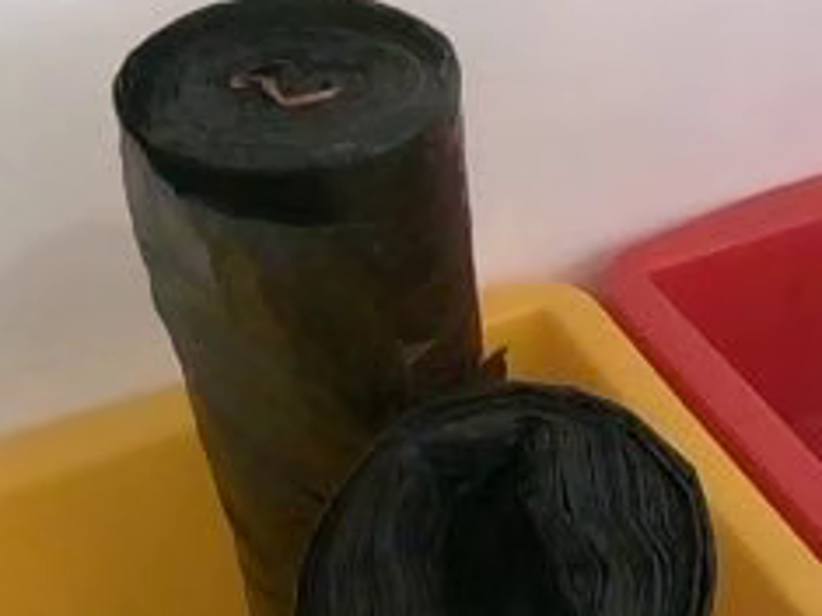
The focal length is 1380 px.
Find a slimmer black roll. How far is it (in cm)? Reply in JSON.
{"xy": [288, 120], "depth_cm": 18.3}
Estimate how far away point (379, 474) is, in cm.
14.8
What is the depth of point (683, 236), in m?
0.32
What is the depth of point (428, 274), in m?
0.19
